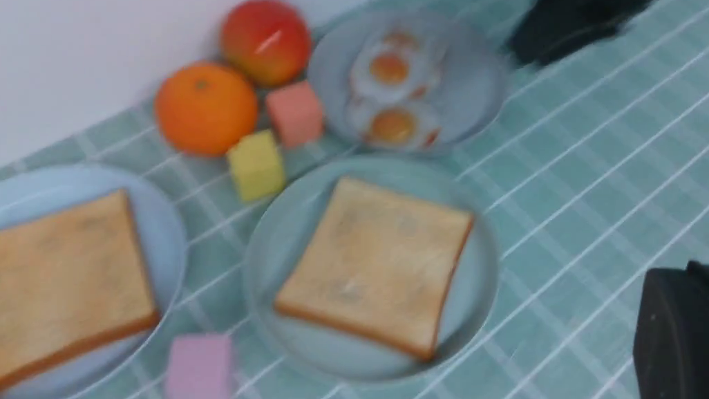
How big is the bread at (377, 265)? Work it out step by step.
Real span: about 10.9 cm
Opposite edges: (307, 245), (448, 287)
Span in pixels = sqrt((448 - 307)^2 + (287 - 245)^2) = 147 px
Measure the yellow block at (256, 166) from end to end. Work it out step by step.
Real span: about 5.0 cm
Opposite edges: (246, 136), (266, 196)
Span in pixels = sqrt((266 - 246)^2 + (196 - 136)^2) = 63 px
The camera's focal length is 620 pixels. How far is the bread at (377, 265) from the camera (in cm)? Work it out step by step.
Depth = focal length * real span / span in pixels = 620 * 10.9 / 147 = 46.0 cm
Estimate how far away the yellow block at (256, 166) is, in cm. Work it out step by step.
Depth = focal length * real span / span in pixels = 620 * 5.0 / 63 = 49.2 cm
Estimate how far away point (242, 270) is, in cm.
46.8
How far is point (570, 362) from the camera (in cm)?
44.8
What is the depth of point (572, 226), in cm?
52.2
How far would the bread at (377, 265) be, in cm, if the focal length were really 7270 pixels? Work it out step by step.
Depth = focal length * real span / span in pixels = 7270 * 10.9 / 147 = 539.1 cm
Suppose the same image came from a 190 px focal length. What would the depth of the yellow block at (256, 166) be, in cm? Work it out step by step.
Depth = focal length * real span / span in pixels = 190 * 5.0 / 63 = 15.1 cm
